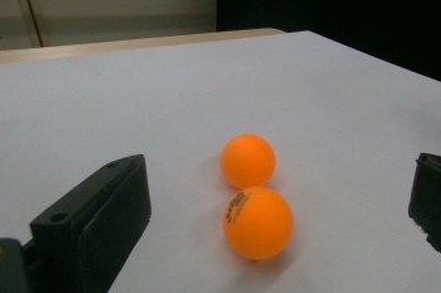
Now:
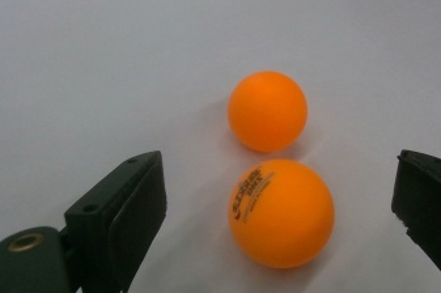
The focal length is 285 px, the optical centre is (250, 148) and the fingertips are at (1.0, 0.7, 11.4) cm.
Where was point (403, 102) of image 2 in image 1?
[352, 158]
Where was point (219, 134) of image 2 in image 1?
[213, 180]
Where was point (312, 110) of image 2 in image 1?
[279, 162]
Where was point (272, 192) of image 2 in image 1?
[252, 204]
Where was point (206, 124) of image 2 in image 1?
[203, 174]
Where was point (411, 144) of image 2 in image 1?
[358, 187]
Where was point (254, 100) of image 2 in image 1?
[238, 152]
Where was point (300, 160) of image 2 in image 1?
[271, 190]
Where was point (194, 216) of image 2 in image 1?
[195, 233]
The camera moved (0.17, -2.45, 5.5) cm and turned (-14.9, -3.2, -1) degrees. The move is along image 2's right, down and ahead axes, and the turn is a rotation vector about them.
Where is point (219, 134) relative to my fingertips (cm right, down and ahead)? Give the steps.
In image 1: (213, 180)
Lens distortion: small
Without the rotation = (213, 180) rotated by (14.9, 3.2, 1) degrees = (229, 105)
Parallax in y = 105 - 134 = -29 px
Pixels from centre = 105 - 148 = -43 px
Depth = (focal length · move down - pixels from centre · move ahead) / parallax = (285 · (-2.45) - (-43) · 5.5) / (-29) = (-698.25 - (-236.5)) / (-29) = -461.75 / (-29) = 15.9 cm
Right of the camera = (x - centre x) · depth / focal length = (219 - 250) · 15.9 / 285 = -1.7 cm
Down from the camera = (y - centre y) · depth / focal length = (134 - 148) · 15.9 / 285 = -0.8 cm
Offset = (right, down, depth) - fingertips = (-1.7, -0.8, 15.9) - (1.0, 0.7, 11.4) = (-2.7, -1.5, 4.5) cm
Between the fingers? no
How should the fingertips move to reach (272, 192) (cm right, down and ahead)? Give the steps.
In image 1: (252, 204)
Lens distortion: small
Without the rotation = (252, 204) rotated by (14.9, 3.2, 1) degrees = (268, 129)
Parallax in y = 129 - 192 = -63 px
Pixels from centre = 129 - 148 = -19 px
Depth = (focal length · move down - pixels from centre · move ahead) / parallax = (285 · (-2.45) - (-19) · 5.5) / (-63) = (-698.25 - (-104.5)) / (-63) = -593.75 / (-63) = 9.4 cm
Right of the camera = (x - centre x) · depth / focal length = (272 - 250) · 9.4 / 285 = 0.7 cm
Down from the camera = (y - centre y) · depth / focal length = (192 - 148) · 9.4 / 285 = 1.5 cm
Offset = (right, down, depth) - fingertips = (0.7, 1.5, 9.4) - (1.0, 0.7, 11.4) = (-0.3, 0.8, -2.0) cm
Between the fingers? yes
